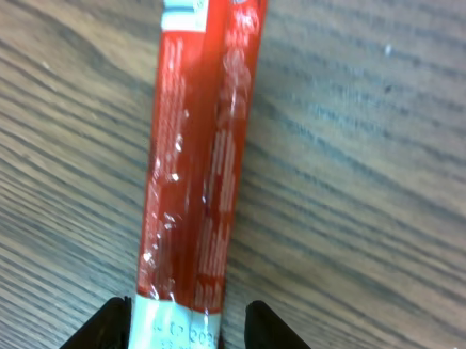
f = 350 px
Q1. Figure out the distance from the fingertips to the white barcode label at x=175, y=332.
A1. ~0.9 cm

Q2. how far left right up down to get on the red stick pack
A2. right by 0.6 cm, up by 7.3 cm

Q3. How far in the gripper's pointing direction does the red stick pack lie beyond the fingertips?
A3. ~3.4 cm

